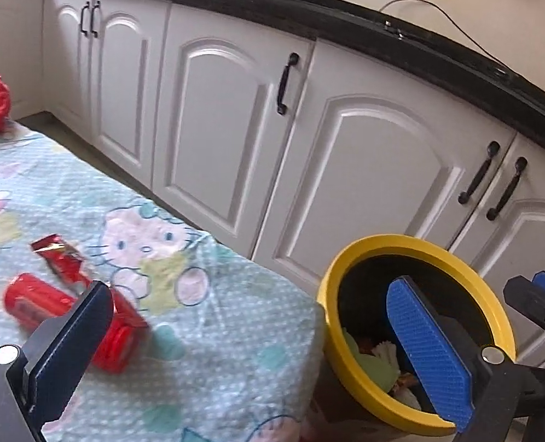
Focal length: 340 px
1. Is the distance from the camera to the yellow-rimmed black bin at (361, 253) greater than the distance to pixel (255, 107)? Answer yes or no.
No.
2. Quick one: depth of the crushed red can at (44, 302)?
Around 16.8 centimeters.
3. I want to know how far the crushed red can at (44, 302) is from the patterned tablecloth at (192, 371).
Around 10.2 centimeters.
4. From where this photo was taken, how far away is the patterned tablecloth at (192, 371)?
Around 19.6 centimeters.
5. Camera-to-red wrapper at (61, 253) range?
Around 21.1 centimeters.
